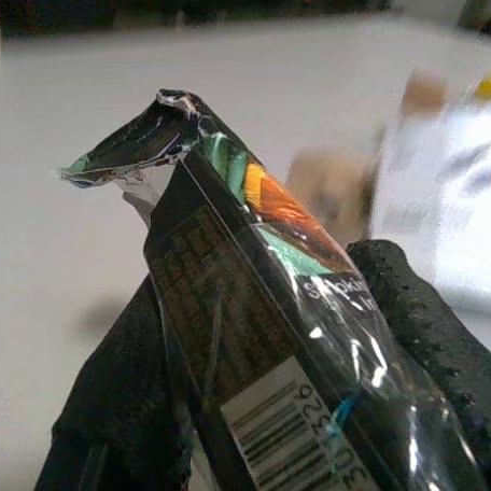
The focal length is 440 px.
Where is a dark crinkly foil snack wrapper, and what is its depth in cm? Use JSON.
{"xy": [299, 388], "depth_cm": 5.6}
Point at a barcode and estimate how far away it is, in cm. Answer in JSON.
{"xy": [278, 420], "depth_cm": 5.7}
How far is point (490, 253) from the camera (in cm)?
21.4
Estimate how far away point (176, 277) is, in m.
0.067
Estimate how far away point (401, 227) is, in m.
0.249
